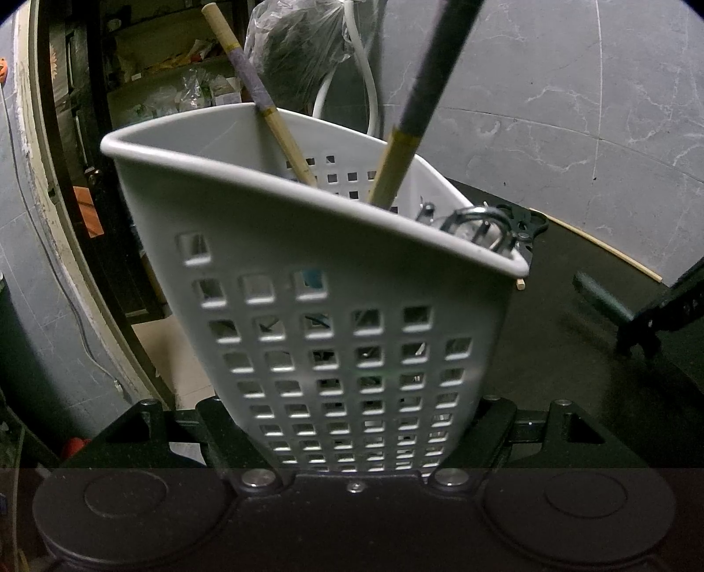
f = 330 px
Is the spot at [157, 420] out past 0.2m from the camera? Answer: no
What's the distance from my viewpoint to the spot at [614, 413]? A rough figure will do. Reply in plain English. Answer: 0.17m.
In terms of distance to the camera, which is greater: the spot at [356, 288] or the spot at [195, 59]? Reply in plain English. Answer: the spot at [195, 59]
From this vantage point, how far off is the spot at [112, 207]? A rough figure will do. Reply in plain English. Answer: The spot at [112, 207] sits about 1.16m away.
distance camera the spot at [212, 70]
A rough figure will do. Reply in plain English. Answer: About 1.44m.
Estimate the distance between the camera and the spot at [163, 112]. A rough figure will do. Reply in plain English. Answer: The camera is 1.43m from the spot at [163, 112].
